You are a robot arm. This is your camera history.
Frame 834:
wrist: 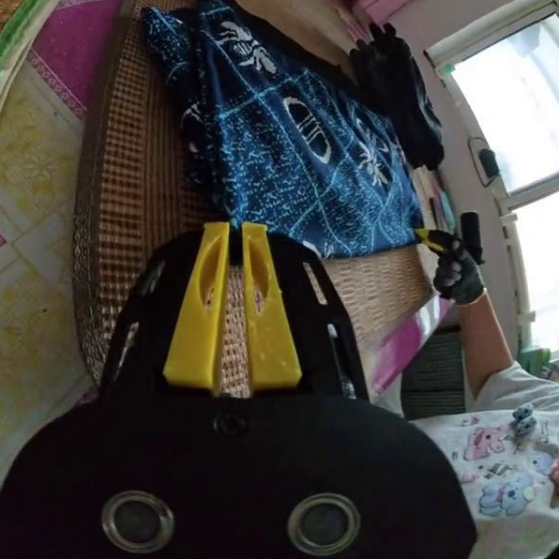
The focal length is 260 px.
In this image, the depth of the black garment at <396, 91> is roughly 52.8 cm.
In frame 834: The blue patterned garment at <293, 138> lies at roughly 23.3 cm from the camera.
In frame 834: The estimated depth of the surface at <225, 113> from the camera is 17.4 cm.
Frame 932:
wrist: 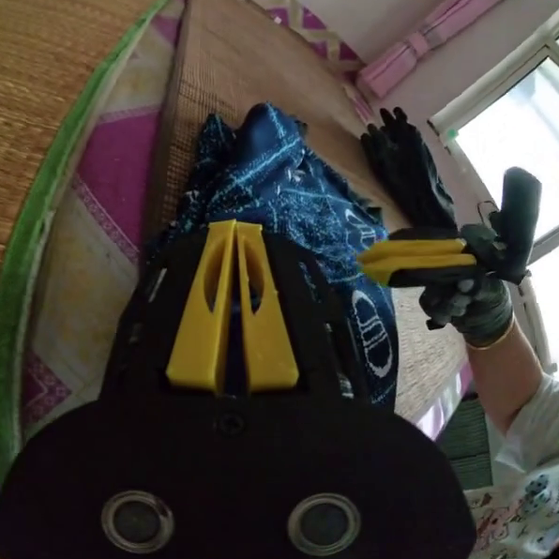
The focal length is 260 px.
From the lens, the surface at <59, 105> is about 13.0 cm away.
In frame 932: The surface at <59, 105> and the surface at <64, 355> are 19.1 cm apart.
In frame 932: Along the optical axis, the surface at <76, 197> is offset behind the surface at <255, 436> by 10.3 cm.
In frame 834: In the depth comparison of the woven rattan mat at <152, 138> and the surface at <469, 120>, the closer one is the woven rattan mat at <152, 138>.
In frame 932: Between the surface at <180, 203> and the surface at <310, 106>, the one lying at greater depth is the surface at <310, 106>.
